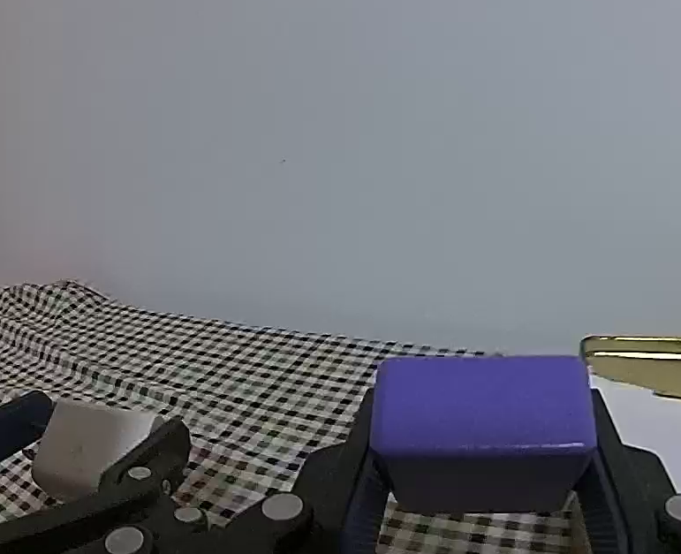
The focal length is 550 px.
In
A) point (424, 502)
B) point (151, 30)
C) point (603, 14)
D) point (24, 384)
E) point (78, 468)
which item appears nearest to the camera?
point (424, 502)

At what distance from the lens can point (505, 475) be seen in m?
0.091

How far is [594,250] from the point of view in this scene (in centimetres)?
36.8

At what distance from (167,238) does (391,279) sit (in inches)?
9.05

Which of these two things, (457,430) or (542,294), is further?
(542,294)

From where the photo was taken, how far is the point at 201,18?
16.97 inches

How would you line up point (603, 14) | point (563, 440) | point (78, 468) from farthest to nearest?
1. point (603, 14)
2. point (78, 468)
3. point (563, 440)

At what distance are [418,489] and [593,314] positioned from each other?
33.5 centimetres

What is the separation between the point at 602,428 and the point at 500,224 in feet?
1.036

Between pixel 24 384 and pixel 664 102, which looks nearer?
pixel 664 102

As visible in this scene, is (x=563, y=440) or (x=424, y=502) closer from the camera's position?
(x=563, y=440)

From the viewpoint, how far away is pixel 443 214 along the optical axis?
405mm

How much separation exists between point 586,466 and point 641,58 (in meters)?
0.326

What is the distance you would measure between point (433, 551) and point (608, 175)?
273 millimetres

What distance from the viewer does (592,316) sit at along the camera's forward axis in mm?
386

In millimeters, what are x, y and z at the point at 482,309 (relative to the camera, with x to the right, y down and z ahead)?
(111, 26, 420)

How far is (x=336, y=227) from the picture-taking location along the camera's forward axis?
0.445m

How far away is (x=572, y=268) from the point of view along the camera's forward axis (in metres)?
0.379

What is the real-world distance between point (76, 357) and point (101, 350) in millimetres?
35

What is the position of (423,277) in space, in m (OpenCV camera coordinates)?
(0.065, 0.000, 0.430)

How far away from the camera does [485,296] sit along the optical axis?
1.361ft

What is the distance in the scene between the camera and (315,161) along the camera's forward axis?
0.432m

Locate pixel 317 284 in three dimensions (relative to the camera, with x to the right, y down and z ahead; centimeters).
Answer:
(-2.0, 0.7, 46.9)
